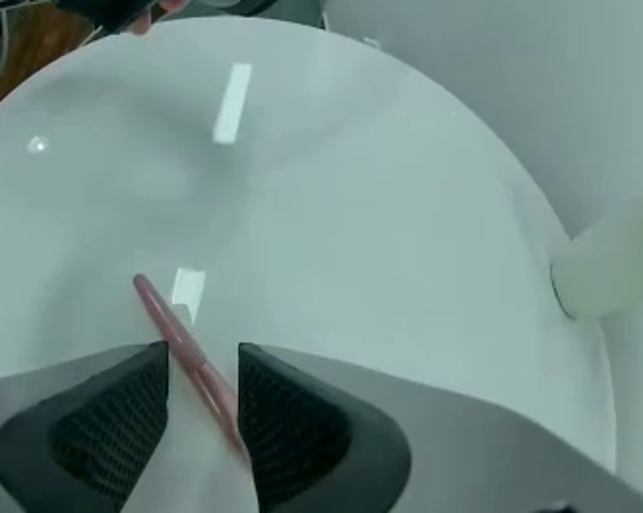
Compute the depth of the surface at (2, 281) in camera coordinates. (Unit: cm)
9.1cm, roughly.

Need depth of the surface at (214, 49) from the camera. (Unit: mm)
217mm, roughly.

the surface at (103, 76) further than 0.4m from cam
no

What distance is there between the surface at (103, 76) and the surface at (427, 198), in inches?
Just about 10.9in.

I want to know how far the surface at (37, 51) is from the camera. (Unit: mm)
Depth: 558mm.

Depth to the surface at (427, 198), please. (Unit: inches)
9.1in.

